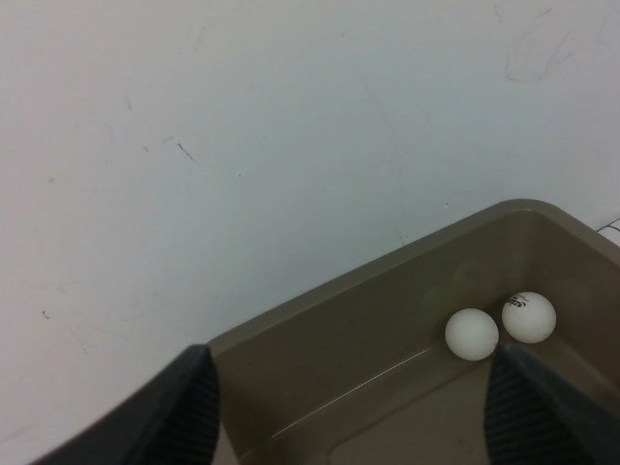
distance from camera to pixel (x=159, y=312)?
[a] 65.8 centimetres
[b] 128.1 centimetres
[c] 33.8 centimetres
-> c
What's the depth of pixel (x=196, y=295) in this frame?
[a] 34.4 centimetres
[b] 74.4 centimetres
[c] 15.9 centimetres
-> a
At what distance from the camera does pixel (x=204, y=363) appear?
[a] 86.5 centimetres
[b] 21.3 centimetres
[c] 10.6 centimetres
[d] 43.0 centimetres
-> c
